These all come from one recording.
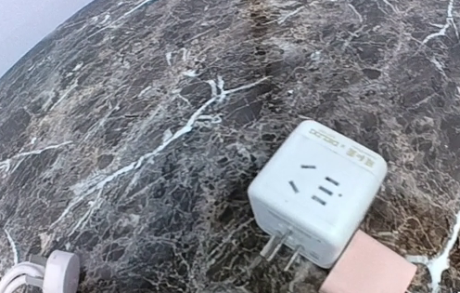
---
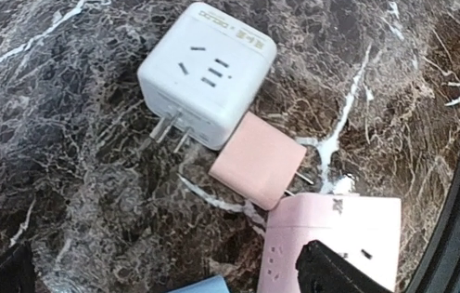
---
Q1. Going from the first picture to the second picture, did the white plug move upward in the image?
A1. yes

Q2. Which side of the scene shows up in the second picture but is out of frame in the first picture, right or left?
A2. right

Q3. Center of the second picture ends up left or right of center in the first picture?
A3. right

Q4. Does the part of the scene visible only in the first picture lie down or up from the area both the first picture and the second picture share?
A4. up

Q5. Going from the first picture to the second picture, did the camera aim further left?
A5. no

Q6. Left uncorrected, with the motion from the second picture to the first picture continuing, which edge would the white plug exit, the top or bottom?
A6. bottom

